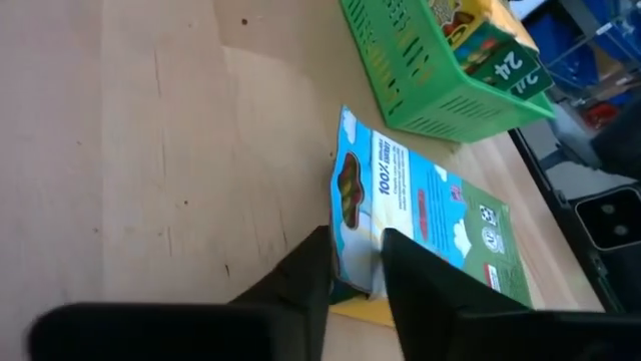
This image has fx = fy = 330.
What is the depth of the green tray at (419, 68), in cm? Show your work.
Actual size ≈ 4.9 cm
Edges: (391, 127), (452, 51)
Size in pixels = √((452 − 391)² + (127 − 51)²) = 97 px
Depth = focal length × actual size / size in pixels = 330 × 4.9 / 97 = 16.7 cm
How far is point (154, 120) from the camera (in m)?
0.101
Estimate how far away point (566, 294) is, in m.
0.226
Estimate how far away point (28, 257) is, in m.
0.070
